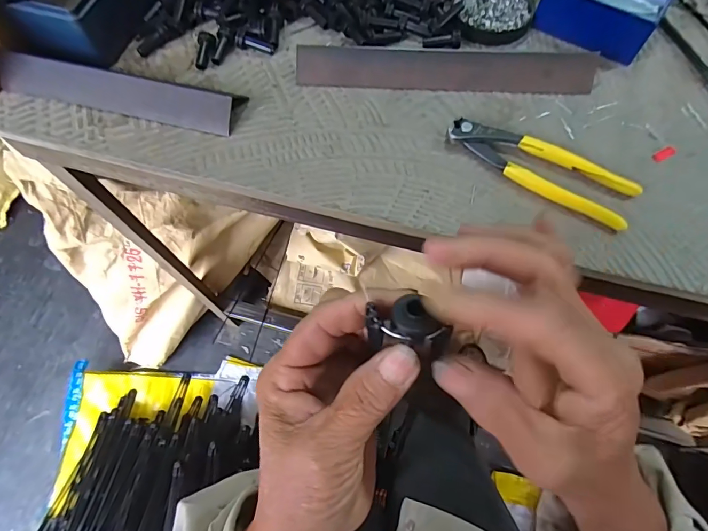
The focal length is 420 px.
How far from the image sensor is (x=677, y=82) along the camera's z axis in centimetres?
41.0

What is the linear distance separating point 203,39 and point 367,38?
16.7 cm

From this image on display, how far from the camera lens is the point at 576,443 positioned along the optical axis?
0.513 ft

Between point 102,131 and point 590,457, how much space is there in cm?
44.7

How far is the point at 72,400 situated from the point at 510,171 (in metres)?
1.157

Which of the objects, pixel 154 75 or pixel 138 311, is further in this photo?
pixel 138 311

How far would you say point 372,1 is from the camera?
1.473ft

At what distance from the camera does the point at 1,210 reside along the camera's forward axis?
1.279 metres

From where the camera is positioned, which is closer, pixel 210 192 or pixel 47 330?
pixel 210 192

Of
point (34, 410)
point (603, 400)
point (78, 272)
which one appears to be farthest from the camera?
point (34, 410)

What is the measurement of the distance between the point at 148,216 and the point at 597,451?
738 millimetres

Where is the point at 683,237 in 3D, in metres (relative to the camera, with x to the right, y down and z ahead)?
(0.269, -0.022, 0.341)

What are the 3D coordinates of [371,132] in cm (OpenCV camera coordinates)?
(1.7, -12.3, 38.6)

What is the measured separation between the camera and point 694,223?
0.346 meters

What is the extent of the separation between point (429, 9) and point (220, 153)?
266 millimetres

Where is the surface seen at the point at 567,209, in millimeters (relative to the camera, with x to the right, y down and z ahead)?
(179, -47, 350)

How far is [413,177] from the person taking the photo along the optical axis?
0.366 metres

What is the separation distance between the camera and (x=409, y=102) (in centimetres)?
40.5

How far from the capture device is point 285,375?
18.2 centimetres

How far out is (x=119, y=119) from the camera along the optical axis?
0.401 m

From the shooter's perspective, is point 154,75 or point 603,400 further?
point 154,75

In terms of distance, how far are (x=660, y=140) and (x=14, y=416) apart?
143.5 centimetres

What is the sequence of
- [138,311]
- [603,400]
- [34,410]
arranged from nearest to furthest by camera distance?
1. [603,400]
2. [138,311]
3. [34,410]
